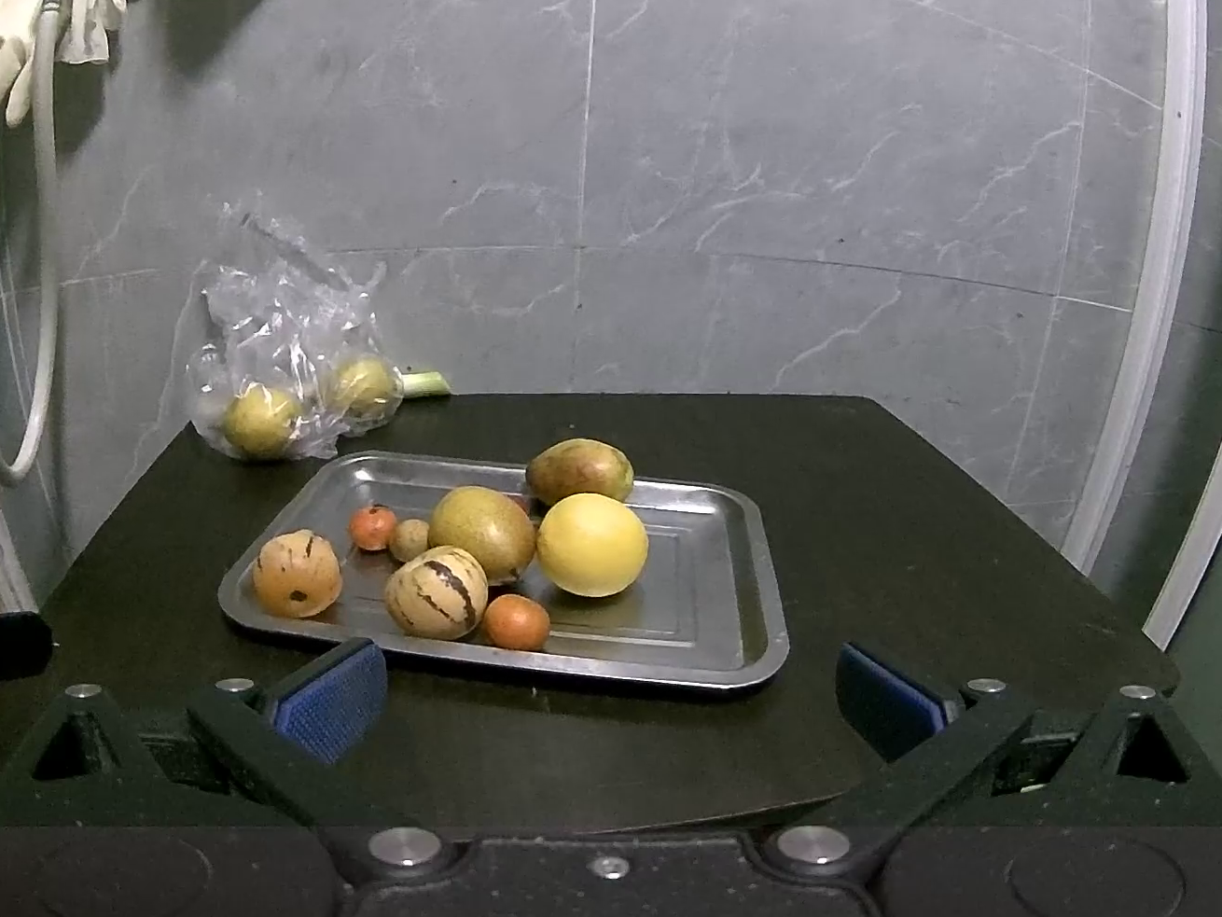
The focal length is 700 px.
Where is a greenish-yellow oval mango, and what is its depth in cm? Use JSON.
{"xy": [482, 534], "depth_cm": 35.7}
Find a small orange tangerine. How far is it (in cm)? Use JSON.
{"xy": [517, 620], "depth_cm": 32.2}
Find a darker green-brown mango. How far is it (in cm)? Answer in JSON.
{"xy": [580, 471], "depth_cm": 42.5}
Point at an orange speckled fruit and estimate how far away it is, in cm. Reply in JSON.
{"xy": [298, 574], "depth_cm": 32.9}
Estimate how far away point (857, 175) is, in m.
0.62
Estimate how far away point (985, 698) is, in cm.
8.5
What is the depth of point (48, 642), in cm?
15.1
